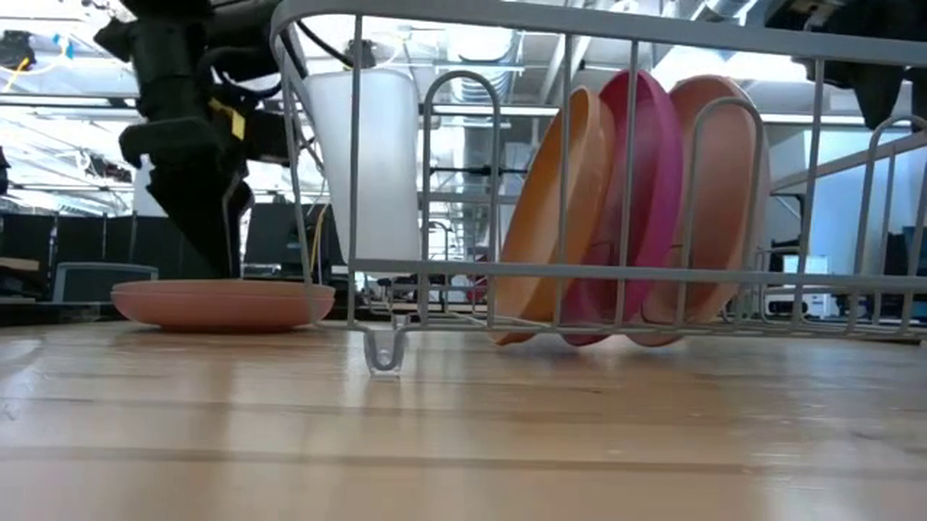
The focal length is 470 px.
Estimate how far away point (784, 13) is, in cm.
35.8
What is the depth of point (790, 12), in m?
0.36
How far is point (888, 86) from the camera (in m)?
0.31
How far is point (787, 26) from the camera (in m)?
0.36
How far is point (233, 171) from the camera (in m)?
0.35
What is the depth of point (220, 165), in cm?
34.4
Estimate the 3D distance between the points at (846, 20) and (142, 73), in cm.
51.5
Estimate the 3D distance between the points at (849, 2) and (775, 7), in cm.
4.4
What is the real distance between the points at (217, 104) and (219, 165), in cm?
6.5
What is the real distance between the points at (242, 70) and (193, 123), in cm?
10.8
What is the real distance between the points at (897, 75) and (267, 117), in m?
0.45
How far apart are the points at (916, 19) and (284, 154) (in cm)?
46.1
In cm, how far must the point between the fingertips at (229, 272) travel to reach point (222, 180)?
7.8
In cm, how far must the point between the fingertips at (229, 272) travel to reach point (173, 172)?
8.9
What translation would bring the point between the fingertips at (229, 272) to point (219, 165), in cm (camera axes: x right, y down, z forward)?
1.3, -7.9, -4.1
